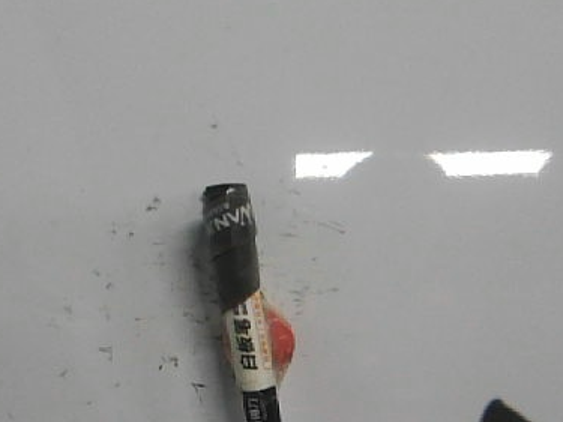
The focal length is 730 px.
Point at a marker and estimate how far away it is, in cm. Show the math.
Pixel: (227, 209)
Opposite edges: (230, 356), (270, 349)
Size in pixels = √((270 - 230)² + (356 - 349)²) = 41 px
Real size ≈ 1.6 cm
Distance from the camera = focal length · real size / size in pixels = 730 · 1.6 / 41 = 28.5 cm
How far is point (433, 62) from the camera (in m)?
0.300
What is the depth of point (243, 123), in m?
0.305
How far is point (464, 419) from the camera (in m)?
0.318
